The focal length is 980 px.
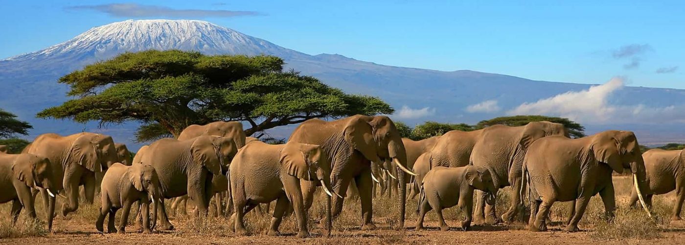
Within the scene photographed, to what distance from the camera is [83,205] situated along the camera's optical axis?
20.0m

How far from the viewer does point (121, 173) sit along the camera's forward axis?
15289 mm

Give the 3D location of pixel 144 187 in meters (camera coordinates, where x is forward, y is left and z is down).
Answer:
(15.02, 3.04, 0.99)

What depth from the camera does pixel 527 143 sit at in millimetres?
17219

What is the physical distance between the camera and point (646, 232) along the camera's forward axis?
14422mm

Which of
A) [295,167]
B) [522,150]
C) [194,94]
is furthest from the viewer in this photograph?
[194,94]

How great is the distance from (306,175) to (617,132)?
522cm

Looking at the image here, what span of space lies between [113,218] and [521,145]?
7077 mm

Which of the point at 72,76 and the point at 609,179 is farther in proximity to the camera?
the point at 72,76

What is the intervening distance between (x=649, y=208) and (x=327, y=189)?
705 centimetres

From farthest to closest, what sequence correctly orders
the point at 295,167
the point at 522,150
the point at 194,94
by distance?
the point at 194,94, the point at 522,150, the point at 295,167

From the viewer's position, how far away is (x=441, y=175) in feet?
51.8

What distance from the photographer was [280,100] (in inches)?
1523

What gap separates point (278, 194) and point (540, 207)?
4332mm

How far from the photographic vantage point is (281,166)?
45.9 feet

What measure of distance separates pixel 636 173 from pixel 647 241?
64.4 inches

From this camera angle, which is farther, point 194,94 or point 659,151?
point 194,94

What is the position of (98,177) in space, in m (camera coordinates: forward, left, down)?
(22.45, 5.59, 1.25)

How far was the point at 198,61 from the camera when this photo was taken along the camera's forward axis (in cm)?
4038

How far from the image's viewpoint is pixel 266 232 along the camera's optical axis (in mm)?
14711

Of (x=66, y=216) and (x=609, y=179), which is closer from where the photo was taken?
(x=609, y=179)

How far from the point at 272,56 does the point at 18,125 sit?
52.7 ft

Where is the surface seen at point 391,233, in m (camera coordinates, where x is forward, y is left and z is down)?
(14.34, -0.71, 1.62)
